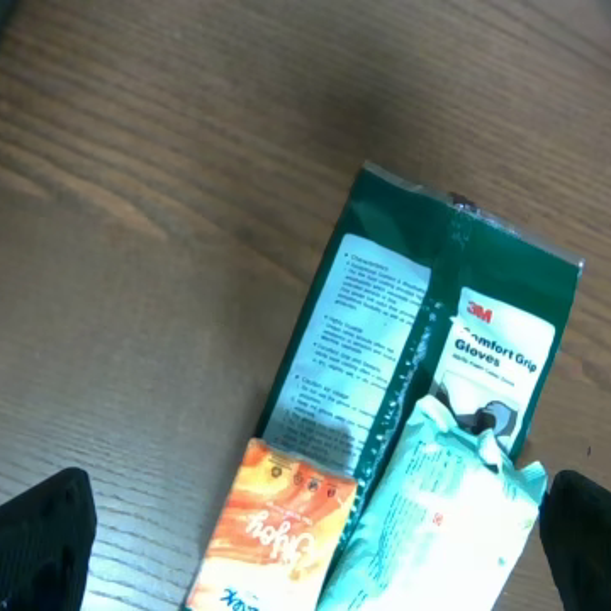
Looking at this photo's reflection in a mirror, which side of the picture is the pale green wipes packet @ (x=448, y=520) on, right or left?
left

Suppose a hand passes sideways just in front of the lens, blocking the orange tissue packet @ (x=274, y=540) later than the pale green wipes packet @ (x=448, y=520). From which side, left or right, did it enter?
right

